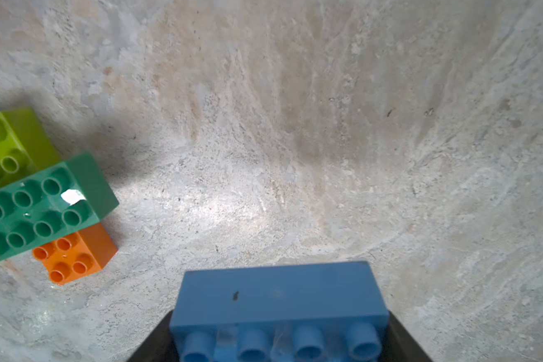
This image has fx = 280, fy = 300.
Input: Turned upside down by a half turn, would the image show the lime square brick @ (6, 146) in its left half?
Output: no
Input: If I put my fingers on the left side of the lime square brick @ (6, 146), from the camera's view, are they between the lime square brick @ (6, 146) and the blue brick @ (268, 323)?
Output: no
